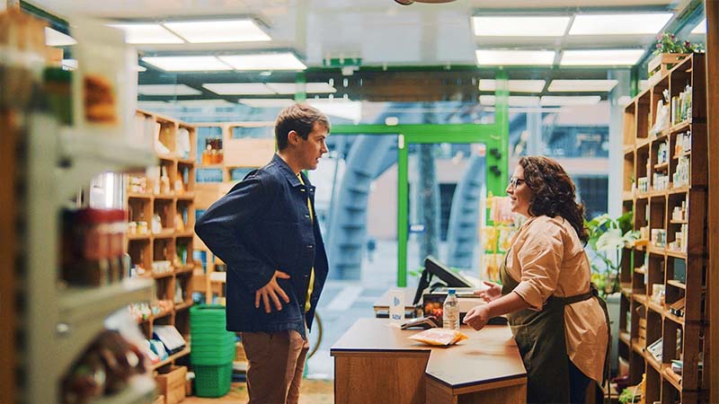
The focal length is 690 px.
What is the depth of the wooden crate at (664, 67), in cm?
443.0
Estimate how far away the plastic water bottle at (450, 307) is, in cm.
343.2
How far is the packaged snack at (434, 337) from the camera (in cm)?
314.3
